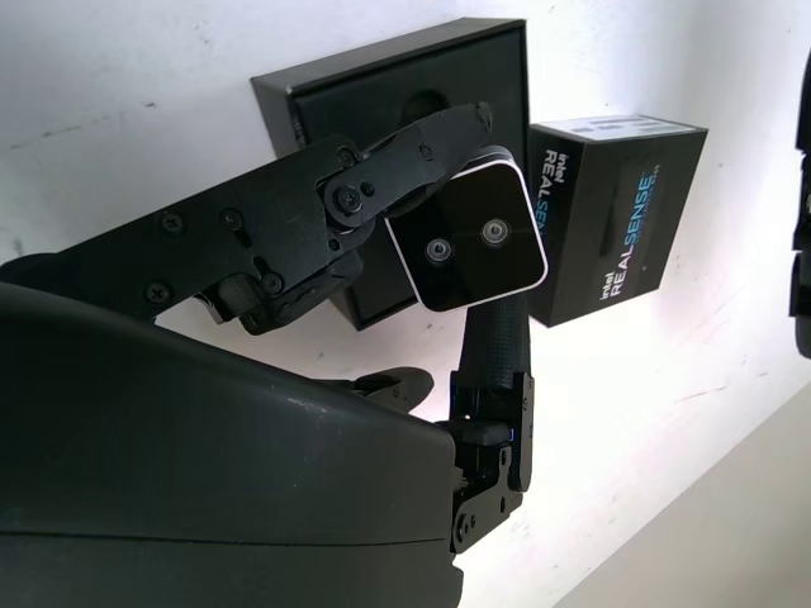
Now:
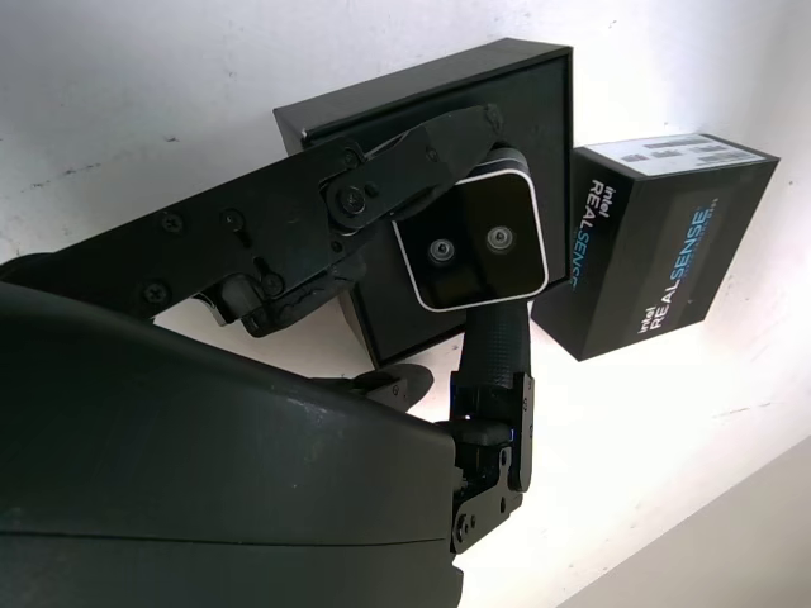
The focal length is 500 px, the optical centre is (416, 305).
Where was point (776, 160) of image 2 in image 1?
[704, 131]
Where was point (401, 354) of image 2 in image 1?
[381, 313]
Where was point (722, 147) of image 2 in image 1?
[658, 123]
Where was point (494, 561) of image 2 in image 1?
[481, 561]
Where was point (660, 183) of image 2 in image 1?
[607, 147]
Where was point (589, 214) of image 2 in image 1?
[546, 183]
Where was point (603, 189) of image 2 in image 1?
[557, 157]
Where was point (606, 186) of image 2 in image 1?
[559, 154]
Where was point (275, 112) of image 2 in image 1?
[252, 80]
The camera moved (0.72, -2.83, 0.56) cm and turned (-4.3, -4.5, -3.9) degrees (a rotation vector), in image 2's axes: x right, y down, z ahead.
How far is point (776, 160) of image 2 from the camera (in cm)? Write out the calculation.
In image 1: (704, 131)
Lens distortion: small
With the camera's turn undone = (704, 131) rotated by (4.3, 4.5, 3.9) degrees = (782, 101)
Disparity in y = 101 − 160 = -59 px
Pixels from centre = 101 − 305 = -204 px
Depth = (focal length × move down − pixels from centre × move ahead) ÷ disparity = (500 × (-2.83) − (-204) × 0.56) ÷ (-59) = (-1415 − (-114.24)) ÷ (-59) = -1300.76 ÷ (-59) = 22.0 cm
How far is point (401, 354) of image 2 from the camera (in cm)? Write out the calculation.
In image 1: (381, 313)
Lens distortion: small
With the camera's turn undone = (381, 313) rotated by (4.3, 4.5, 3.9) degrees = (421, 274)
Disparity in y = 274 − 354 = -80 px
Pixels from centre = 274 − 305 = -31 px
Depth = (focal length × move down − pixels from centre × move ahead) ÷ disparity = (500 × (-2.83) − (-31) × 0.56) ÷ (-80) = (-1415 − (-17.36)) ÷ (-80) = -1397.64 ÷ (-80) = 17.5 cm
